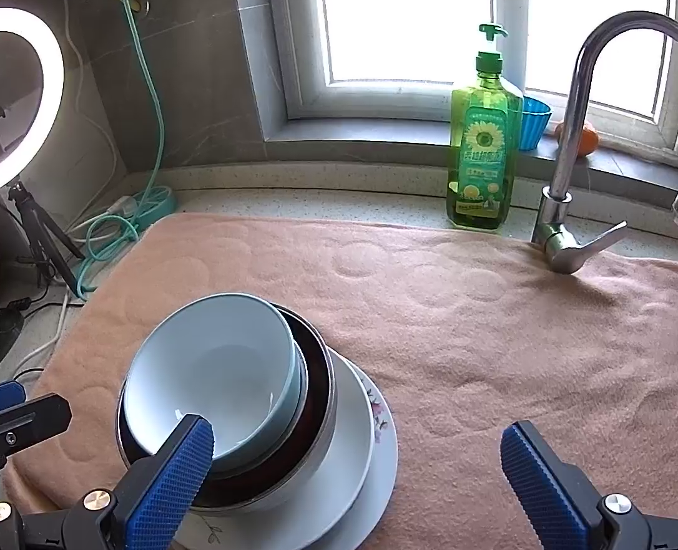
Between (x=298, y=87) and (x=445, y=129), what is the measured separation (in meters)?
0.279

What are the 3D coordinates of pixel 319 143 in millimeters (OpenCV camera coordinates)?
(-32, -215, 602)

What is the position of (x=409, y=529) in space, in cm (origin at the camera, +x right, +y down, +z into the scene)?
(4.9, 17.7, 22.5)

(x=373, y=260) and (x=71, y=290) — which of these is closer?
(x=373, y=260)

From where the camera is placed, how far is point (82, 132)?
0.598m

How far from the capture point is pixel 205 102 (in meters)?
0.594

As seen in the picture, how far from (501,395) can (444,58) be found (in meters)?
0.567

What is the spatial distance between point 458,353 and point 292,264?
21.6cm

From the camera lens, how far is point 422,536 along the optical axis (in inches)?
8.63

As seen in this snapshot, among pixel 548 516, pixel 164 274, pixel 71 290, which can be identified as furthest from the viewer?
pixel 71 290

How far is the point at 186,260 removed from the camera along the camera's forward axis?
1.576 ft

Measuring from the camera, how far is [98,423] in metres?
0.313

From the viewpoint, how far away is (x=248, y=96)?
57.3cm

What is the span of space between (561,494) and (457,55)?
688mm

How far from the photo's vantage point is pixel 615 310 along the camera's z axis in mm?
340

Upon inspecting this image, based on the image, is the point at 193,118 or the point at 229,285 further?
the point at 193,118

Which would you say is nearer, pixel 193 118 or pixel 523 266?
pixel 523 266

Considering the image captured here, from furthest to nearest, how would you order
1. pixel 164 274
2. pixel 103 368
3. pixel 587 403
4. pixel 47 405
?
pixel 164 274 > pixel 103 368 > pixel 587 403 > pixel 47 405

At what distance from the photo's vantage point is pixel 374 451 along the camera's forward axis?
24.8cm

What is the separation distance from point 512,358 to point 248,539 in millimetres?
264

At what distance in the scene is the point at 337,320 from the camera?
0.372 meters

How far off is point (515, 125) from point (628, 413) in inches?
13.59

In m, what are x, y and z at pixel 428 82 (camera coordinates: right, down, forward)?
(0.154, -0.349, 0.615)
